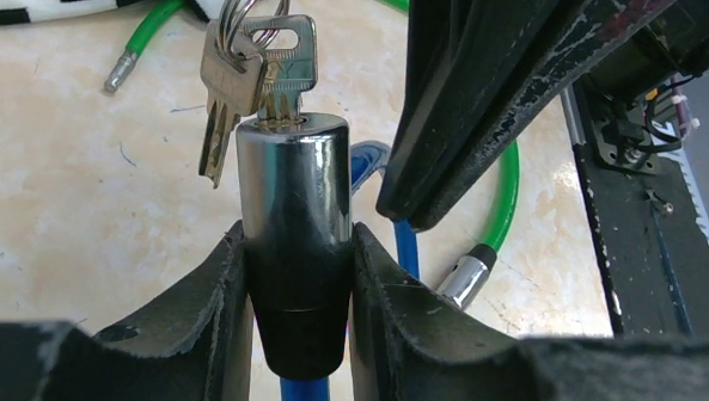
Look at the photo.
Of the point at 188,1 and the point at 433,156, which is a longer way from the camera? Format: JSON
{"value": "point at 188,1"}
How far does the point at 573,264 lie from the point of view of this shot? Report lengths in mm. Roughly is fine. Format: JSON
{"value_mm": 417}
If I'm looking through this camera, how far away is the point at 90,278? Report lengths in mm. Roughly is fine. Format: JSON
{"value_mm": 273}
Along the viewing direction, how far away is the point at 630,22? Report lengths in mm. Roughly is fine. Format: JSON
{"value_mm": 89}
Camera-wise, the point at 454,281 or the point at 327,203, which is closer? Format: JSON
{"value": "point at 327,203"}
